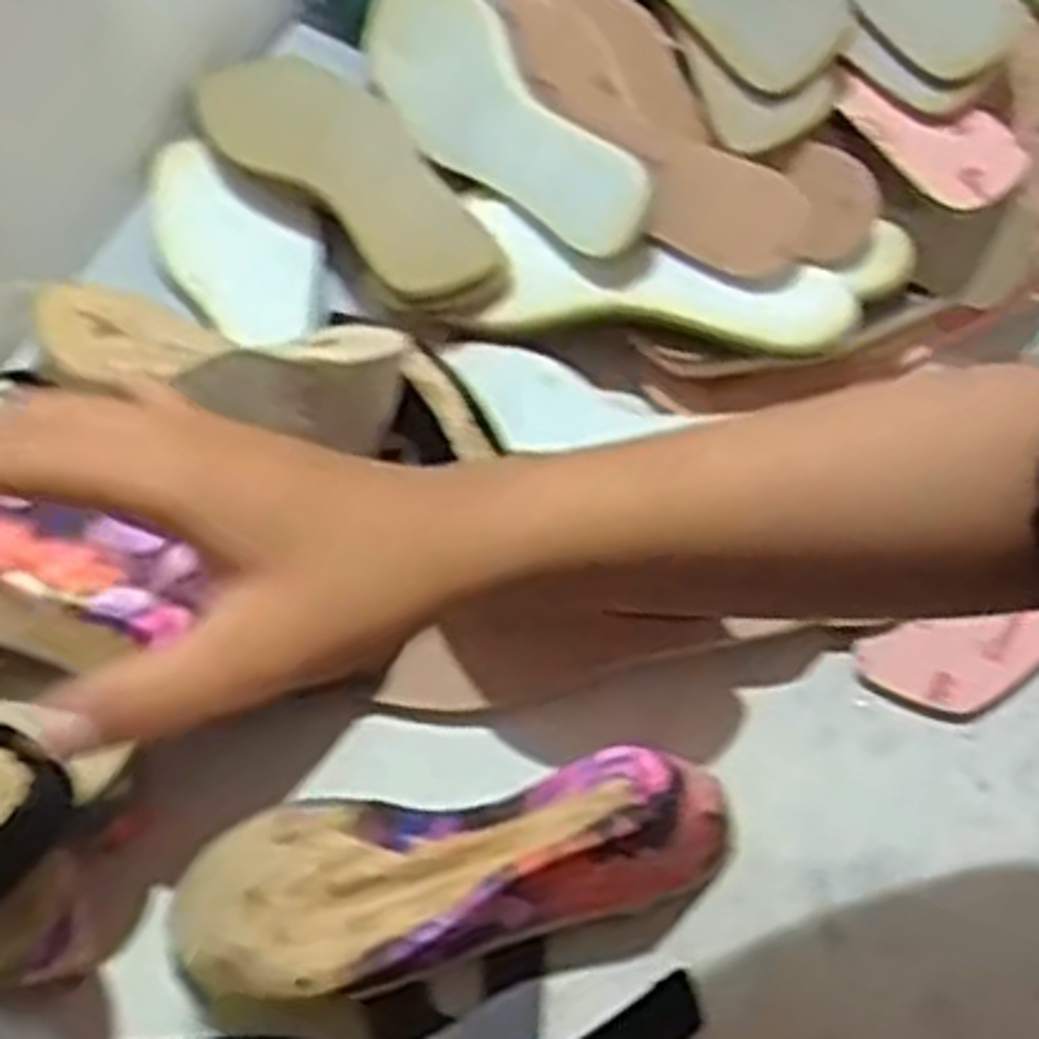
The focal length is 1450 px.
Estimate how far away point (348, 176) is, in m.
0.75
